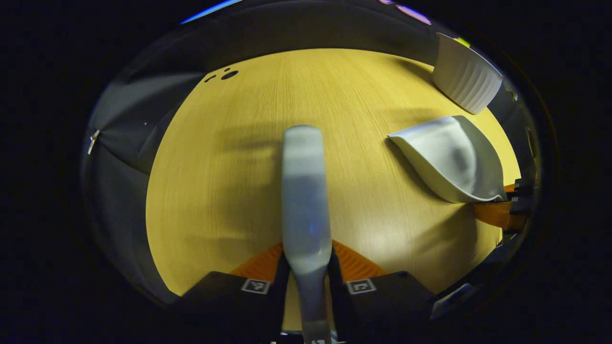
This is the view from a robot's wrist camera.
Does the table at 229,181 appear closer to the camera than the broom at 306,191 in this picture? No.
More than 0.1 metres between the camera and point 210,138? Yes.
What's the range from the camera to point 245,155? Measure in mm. 186 millimetres.
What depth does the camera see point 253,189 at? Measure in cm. 16.6 centimetres.
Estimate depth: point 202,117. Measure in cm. 24.1 centimetres.
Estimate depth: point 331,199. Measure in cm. 15.3 centimetres.
